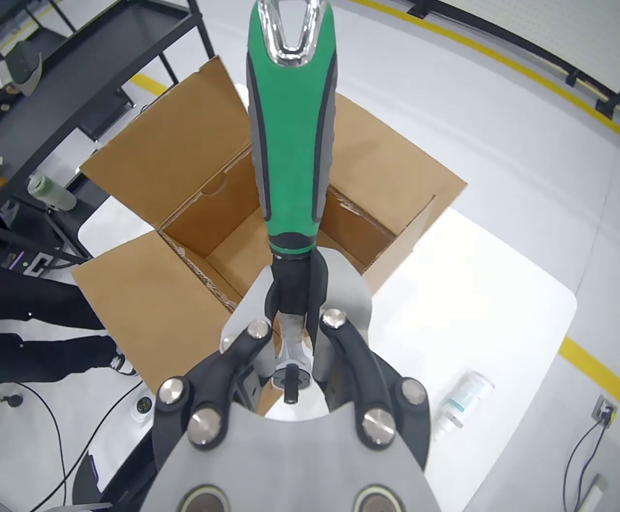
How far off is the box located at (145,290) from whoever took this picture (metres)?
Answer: 0.308 m.
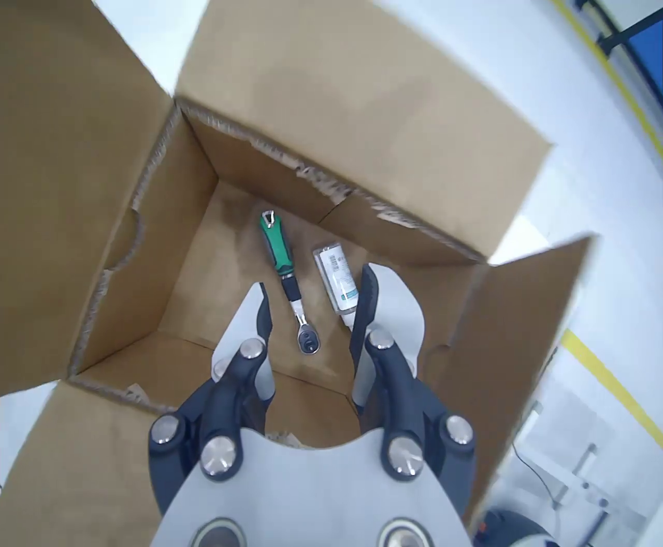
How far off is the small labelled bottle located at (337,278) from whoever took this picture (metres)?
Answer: 0.337 m.
